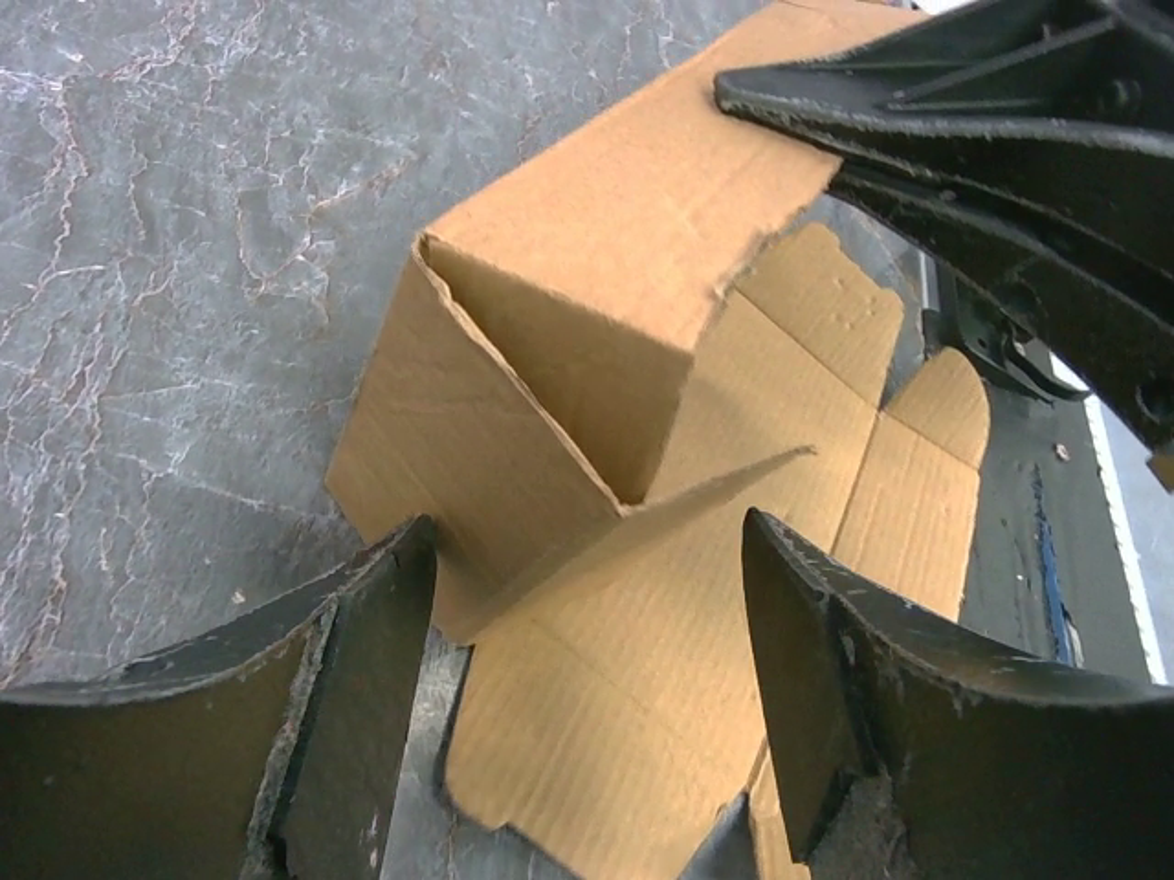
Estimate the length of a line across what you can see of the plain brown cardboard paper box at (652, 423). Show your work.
Real size: about 16.9 cm
Opposite edges: (593, 121), (727, 799)
Apparent size = sqrt((727 - 593)^2 + (799 - 121)^2) = 691 px
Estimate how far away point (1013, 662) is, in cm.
7.6
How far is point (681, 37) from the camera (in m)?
0.376
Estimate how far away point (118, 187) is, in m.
0.191
